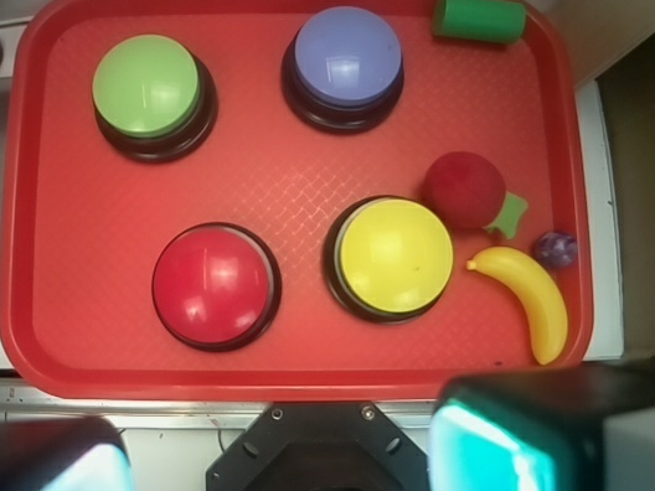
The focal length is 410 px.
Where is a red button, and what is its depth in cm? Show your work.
Pixel: (212, 285)
Edge pixels: (151, 287), (279, 287)
Size in the image = 279 - 151 = 128 px
Physical size ~ 7.7 cm
Depth = focal length * physical size / size in the image = 410 * 7.7 / 128 = 24.7 cm
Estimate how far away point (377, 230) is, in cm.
24.4
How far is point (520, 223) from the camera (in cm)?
28.4
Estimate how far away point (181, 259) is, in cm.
24.3
